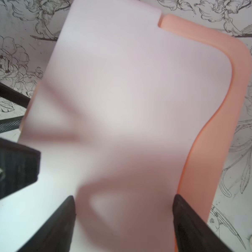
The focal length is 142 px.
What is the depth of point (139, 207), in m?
0.100
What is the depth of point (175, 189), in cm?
10.0
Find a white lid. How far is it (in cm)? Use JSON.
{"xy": [132, 87], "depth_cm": 10.3}
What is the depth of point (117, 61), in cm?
10.6
